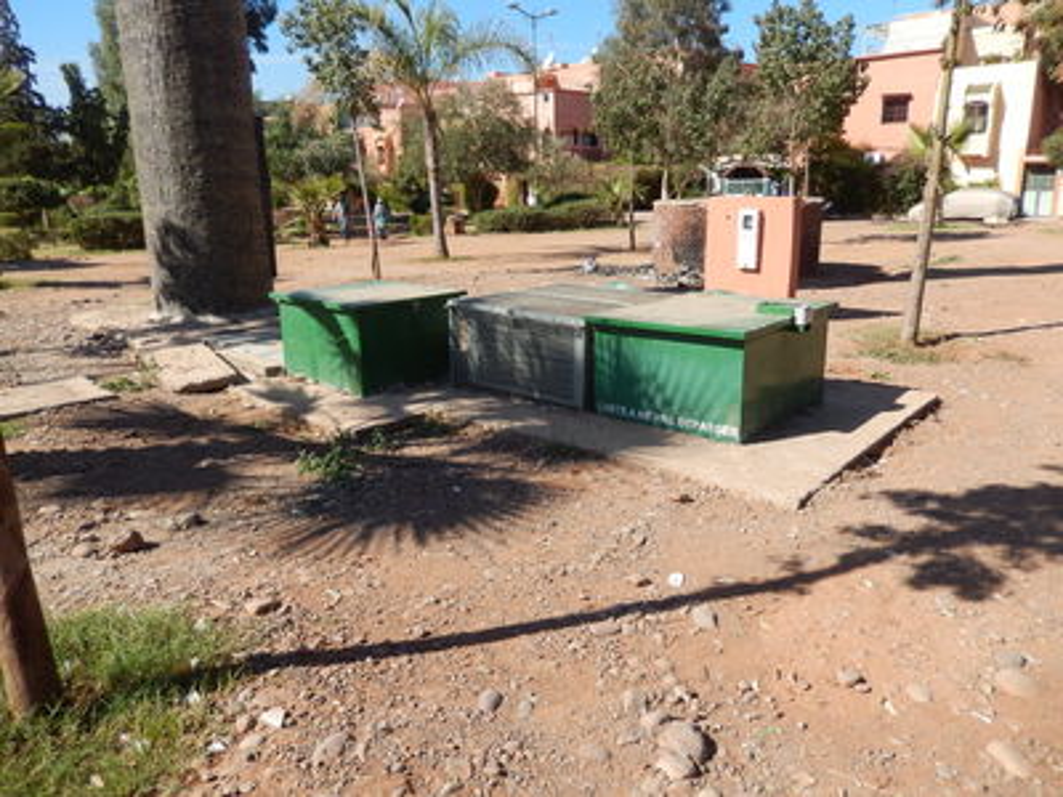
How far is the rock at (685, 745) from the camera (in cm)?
204.6
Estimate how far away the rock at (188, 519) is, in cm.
368.7
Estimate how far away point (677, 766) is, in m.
2.050
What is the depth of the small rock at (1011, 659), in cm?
243.0
